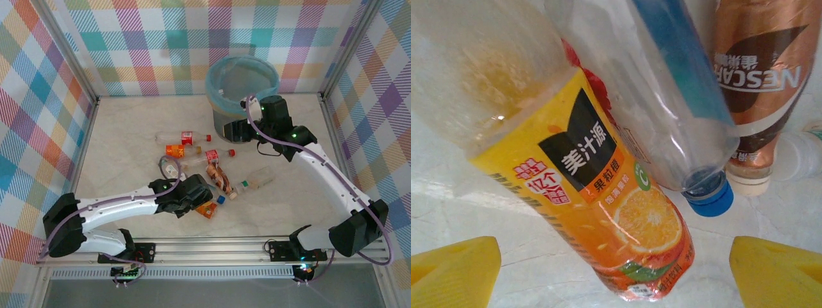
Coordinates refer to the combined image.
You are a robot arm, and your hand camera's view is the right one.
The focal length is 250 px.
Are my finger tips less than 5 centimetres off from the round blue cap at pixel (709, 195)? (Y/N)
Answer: N.
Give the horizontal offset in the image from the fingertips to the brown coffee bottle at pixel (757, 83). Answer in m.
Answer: Close to 0.083 metres right.
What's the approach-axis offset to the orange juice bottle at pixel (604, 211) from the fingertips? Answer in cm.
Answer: The orange juice bottle at pixel (604, 211): 2.0 centimetres.
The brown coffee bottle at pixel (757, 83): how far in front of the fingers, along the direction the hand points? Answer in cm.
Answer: 7.8 centimetres along the approach axis.
